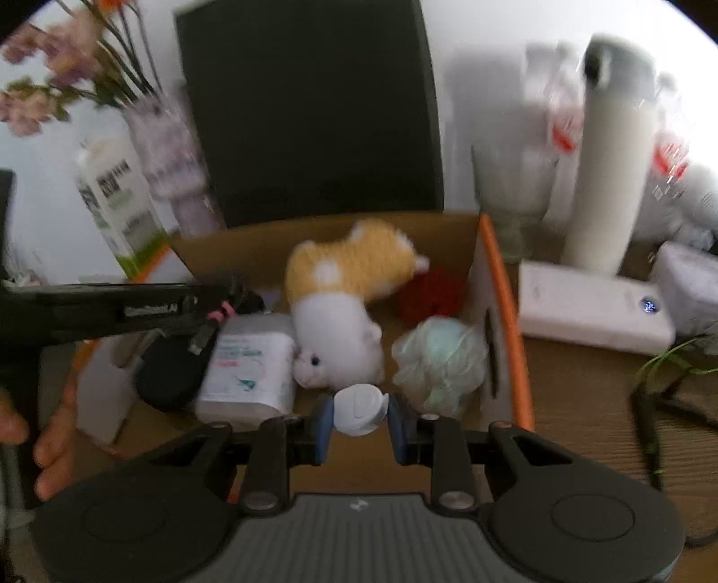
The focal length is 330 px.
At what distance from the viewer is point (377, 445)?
0.670ft

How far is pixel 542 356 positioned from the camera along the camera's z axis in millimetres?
230

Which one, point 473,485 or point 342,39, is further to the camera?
point 342,39

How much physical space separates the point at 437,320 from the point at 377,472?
0.101 metres

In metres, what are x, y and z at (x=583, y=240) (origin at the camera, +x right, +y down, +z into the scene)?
(0.197, -0.073, 0.243)

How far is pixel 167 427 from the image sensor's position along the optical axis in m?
0.232

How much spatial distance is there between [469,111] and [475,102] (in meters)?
0.014

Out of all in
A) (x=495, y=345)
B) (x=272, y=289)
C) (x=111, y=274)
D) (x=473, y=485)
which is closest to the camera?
(x=473, y=485)

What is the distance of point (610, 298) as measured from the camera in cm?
22.1

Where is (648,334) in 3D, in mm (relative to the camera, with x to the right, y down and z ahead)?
(227, 10, 192)

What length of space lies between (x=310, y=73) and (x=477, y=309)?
24.7 centimetres

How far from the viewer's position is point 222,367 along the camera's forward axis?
0.218 meters

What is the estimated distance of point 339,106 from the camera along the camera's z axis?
0.247 meters

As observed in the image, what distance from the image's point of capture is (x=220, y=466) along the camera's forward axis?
0.235 ft

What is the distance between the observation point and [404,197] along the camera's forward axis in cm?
29.9

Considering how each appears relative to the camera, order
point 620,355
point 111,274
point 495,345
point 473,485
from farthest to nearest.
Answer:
point 111,274 > point 620,355 > point 495,345 > point 473,485

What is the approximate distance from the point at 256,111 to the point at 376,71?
126 mm

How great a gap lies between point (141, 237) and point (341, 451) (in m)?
0.406

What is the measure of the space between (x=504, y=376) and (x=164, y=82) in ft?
1.453

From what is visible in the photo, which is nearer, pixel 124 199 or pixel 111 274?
pixel 124 199

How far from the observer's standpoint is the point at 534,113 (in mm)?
280

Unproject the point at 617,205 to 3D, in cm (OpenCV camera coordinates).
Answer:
(21.0, -9.6, 20.2)

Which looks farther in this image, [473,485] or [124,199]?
[124,199]
